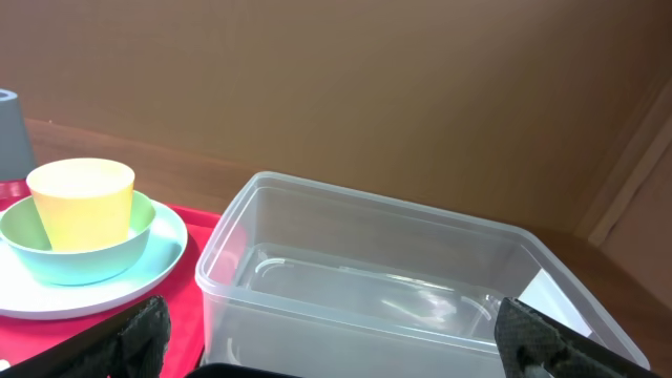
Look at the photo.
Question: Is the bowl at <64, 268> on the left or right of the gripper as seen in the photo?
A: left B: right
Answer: A

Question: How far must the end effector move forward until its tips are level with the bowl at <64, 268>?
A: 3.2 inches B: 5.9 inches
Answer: B

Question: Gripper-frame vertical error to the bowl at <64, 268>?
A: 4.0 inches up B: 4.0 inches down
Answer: B

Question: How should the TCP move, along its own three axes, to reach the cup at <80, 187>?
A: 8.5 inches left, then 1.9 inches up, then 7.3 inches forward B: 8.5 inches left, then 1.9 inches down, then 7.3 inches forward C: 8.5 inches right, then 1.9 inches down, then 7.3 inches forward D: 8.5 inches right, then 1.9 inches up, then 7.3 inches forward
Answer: B

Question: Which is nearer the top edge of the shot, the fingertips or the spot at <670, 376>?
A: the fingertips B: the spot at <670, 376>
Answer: A

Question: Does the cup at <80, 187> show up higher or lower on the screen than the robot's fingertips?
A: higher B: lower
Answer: A

